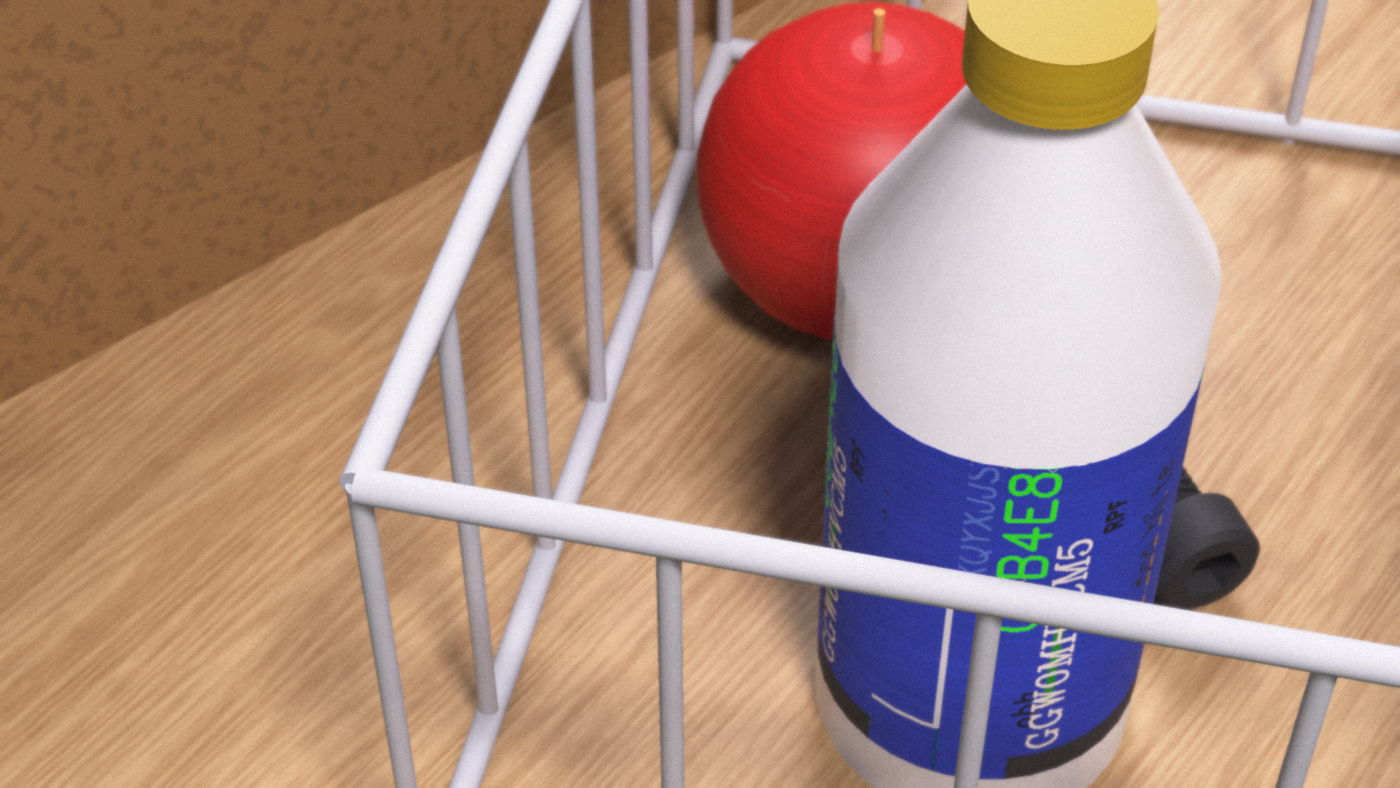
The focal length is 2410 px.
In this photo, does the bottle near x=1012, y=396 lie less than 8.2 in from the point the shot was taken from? No.
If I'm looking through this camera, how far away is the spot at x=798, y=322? 22.0 in.
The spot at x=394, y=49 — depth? 23.2 in.
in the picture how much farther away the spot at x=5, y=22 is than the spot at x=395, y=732 3.1 in.
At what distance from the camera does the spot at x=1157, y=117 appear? 25.0 in.
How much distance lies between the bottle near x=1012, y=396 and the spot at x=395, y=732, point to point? 4.9 in.
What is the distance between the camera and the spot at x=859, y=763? 19.5 in.
